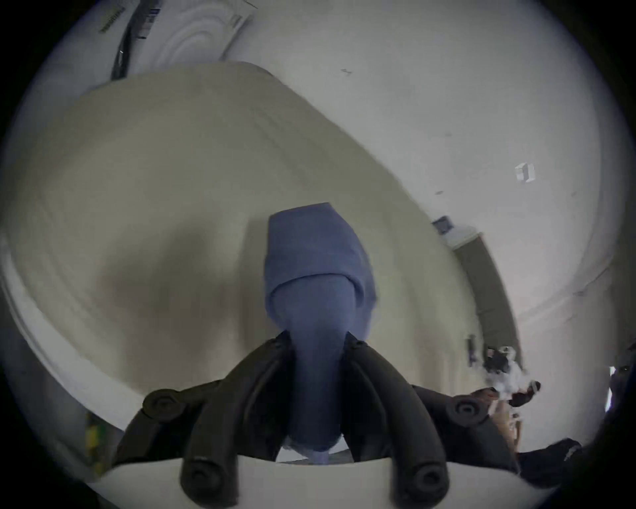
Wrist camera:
<question>How far away does the spot at pixel 271,191 sit from the point where this was shot?
[A] 27.3 cm
[B] 55.8 cm</question>
<answer>A</answer>
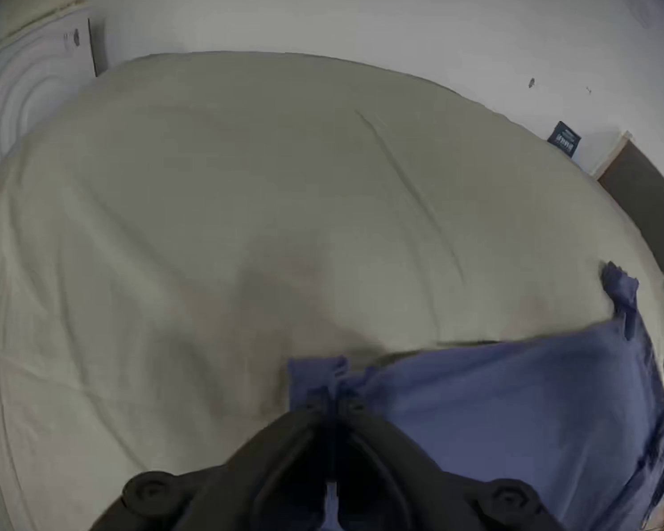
<question>How far away does the spot at pixel 224,162 sit from the point where this was shot?
[A] 19.0 cm
[B] 9.4 cm</question>
<answer>A</answer>
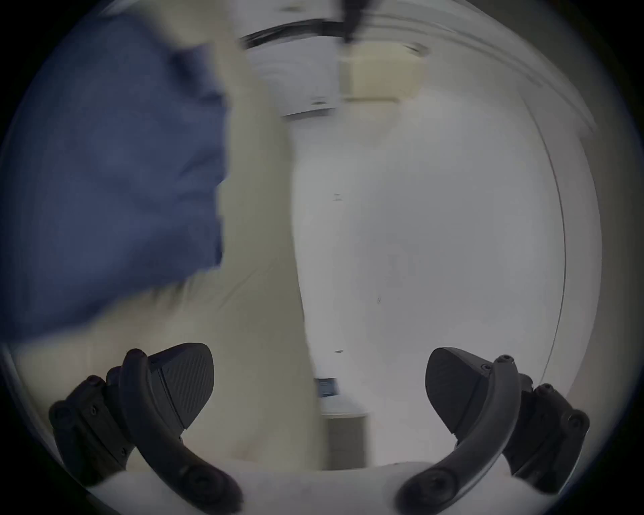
<question>How far away does the spot at pixel 253,106 sit from the point where this was shot?
[A] 101.7 cm
[B] 49.5 cm</question>
<answer>B</answer>
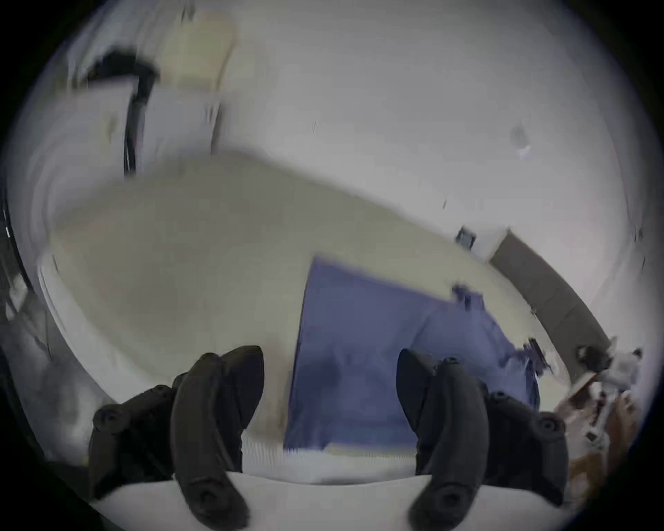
<question>How far away does the spot at pixel 296,212 sit from the point where this was shot?
[A] 57.4 cm
[B] 83.4 cm</question>
<answer>A</answer>
